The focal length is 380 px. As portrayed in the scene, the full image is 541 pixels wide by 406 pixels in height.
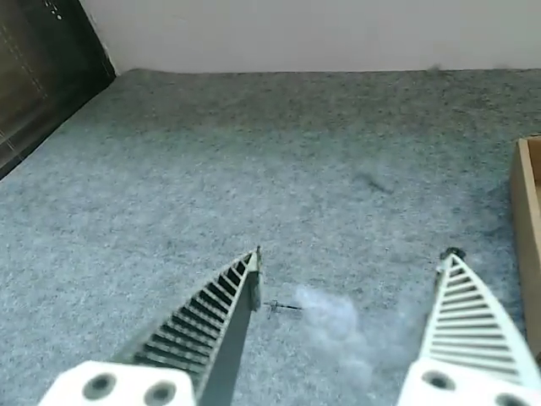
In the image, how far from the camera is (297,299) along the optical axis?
26.4cm

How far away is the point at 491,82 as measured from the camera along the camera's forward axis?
38.5 centimetres

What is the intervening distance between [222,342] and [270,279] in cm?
18.9

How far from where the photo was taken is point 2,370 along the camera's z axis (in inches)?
10.80

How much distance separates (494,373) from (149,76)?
561 mm

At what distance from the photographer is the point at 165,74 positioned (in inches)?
21.32

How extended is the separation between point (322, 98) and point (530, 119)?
19.7 cm

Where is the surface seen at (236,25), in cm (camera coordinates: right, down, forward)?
(-4.0, -21.3, 46.3)

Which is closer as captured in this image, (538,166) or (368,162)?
(538,166)

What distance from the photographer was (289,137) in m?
0.391

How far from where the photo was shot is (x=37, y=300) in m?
0.312

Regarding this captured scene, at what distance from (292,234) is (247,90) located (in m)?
0.237

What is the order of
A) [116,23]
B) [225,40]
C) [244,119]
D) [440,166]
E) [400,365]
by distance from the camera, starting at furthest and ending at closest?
[116,23]
[225,40]
[244,119]
[440,166]
[400,365]

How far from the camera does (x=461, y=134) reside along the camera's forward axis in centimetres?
34.3

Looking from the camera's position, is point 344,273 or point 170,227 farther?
point 170,227

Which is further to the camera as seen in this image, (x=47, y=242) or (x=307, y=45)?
(x=307, y=45)

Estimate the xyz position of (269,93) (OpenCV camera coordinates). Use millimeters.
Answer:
(-1, -130, 455)

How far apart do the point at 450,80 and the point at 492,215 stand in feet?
0.609

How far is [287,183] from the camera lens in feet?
1.135

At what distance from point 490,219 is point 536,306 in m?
0.094

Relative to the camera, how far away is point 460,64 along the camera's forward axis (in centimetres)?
40.9

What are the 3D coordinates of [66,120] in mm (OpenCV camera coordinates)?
(-270, -109, 509)

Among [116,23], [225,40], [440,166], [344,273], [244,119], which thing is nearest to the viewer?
[344,273]
